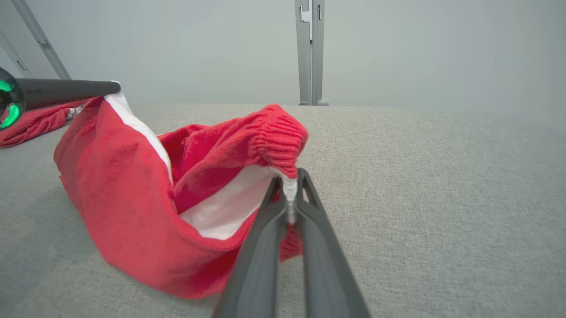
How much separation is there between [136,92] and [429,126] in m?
0.980

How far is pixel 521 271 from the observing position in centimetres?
15.0

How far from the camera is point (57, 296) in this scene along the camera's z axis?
16.5cm

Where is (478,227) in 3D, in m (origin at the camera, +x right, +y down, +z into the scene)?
(0.166, 0.059, 0.179)

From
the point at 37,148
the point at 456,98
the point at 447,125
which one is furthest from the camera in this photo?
the point at 456,98

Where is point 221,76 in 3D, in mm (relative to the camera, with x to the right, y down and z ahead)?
(-204, -275, 732)

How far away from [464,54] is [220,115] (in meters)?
0.630

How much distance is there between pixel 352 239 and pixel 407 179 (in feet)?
0.315

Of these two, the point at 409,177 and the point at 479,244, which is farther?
the point at 409,177

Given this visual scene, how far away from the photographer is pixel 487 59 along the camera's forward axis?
53.7 centimetres

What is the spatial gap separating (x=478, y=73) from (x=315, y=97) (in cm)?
44.2

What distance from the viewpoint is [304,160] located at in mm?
259

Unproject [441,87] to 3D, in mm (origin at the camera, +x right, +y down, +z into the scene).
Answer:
(451, -200, 606)

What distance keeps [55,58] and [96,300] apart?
112.3cm

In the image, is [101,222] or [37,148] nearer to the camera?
[101,222]

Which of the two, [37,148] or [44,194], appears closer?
[44,194]

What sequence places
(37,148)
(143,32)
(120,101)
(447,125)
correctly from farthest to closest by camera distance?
(143,32) → (37,148) → (447,125) → (120,101)

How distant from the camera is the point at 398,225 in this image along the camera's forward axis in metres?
0.186

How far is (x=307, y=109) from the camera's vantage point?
1.293ft

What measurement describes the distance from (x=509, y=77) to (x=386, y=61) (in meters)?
0.319

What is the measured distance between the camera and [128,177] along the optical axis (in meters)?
0.162

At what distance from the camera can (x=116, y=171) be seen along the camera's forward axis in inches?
6.52

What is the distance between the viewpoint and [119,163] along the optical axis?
0.164 metres
